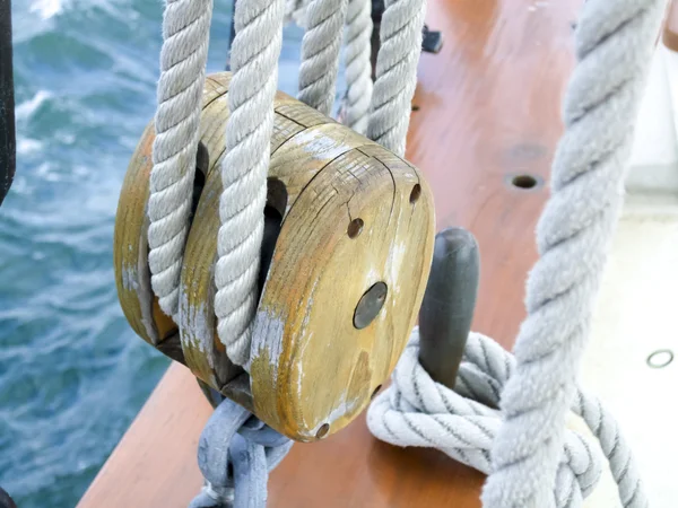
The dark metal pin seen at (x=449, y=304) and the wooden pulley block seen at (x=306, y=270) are 274 millimeters apart.
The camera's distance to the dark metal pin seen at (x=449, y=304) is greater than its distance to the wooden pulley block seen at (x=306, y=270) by 252 millimeters.
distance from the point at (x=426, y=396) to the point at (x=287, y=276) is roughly 332 millimeters
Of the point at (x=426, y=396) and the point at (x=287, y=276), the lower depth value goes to the point at (x=287, y=276).
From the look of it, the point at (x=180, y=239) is 685 millimeters from the camera.
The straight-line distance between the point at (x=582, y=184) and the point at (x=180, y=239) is 266 millimeters.
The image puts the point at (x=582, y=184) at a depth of 511 millimeters.
